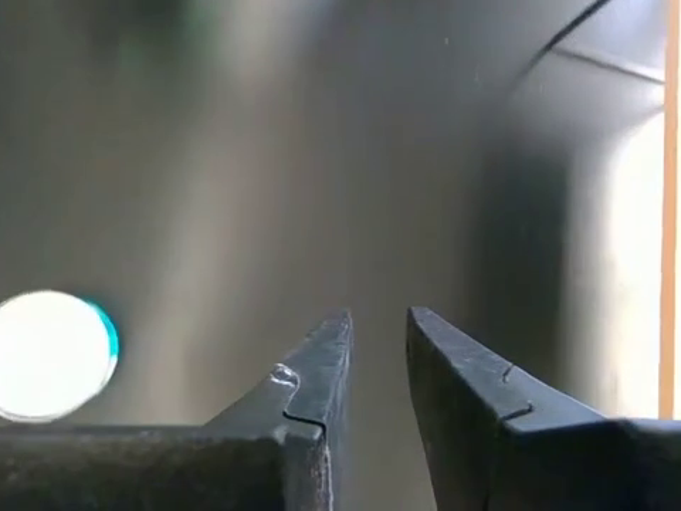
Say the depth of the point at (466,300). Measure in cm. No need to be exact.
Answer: Approximately 42 centimeters
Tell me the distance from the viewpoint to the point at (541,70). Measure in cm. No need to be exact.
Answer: Approximately 48 centimeters
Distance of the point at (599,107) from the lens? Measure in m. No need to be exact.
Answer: Approximately 0.49 meters
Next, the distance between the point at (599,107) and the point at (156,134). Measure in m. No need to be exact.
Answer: Approximately 0.45 meters
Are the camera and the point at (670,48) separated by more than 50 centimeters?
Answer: No
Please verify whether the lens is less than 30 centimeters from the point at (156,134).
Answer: No
